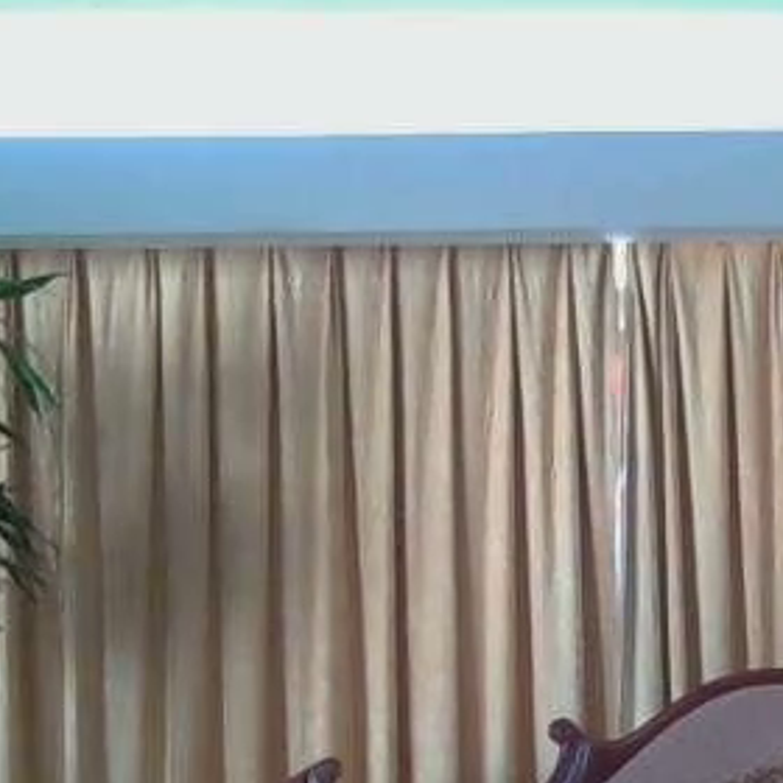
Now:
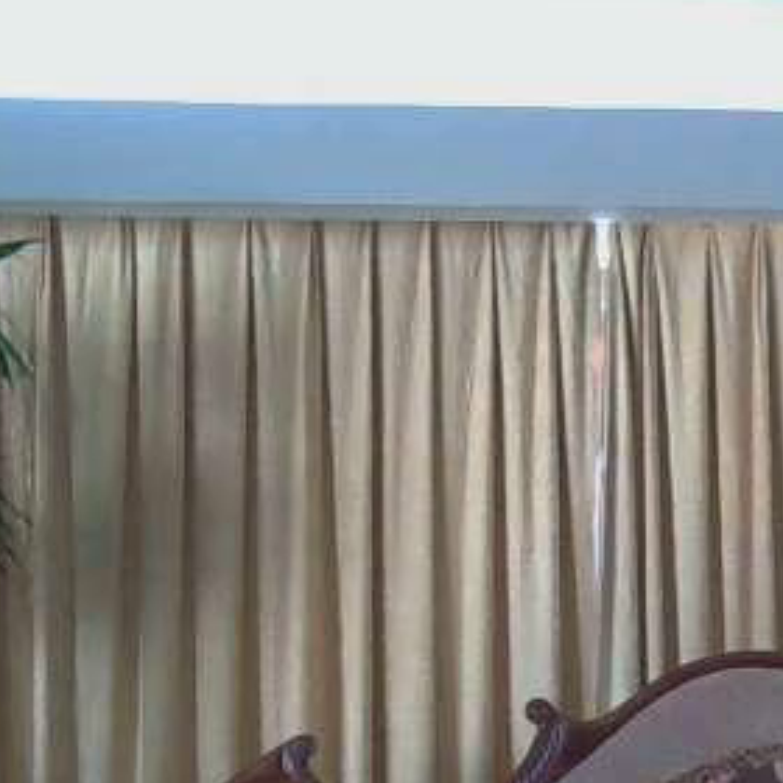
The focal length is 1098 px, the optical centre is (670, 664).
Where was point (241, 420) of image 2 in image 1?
[265, 446]
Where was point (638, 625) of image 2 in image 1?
[661, 643]
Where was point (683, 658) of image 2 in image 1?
[706, 676]
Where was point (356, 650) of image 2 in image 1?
[380, 672]
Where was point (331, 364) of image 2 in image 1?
[352, 389]
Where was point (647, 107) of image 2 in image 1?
[661, 129]
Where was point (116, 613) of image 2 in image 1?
[143, 639]
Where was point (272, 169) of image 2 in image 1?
[292, 198]
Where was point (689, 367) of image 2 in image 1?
[707, 385]
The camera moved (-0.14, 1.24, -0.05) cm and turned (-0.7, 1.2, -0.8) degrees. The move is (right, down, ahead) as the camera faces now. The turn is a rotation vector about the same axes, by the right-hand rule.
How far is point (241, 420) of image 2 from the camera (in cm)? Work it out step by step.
Same point in image 1: (265, 446)
Lens distortion: small
With the camera's turn undone = (265, 446) rotated by (0.7, -1.2, 0.8) degrees = (241, 424)
Disparity in y = 424 − 420 = 4 px, too small to triangulate
Depth by eye ≈ 309.3 cm
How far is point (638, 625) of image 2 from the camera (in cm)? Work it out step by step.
Same point in image 1: (661, 643)
Lens distortion: small
With the camera's turn undone = (661, 643) rotated by (0.7, -1.2, 0.8) degrees = (638, 629)
Disparity in y = 629 − 625 = 4 px, too small to triangulate
Depth by eye ≈ 314.4 cm
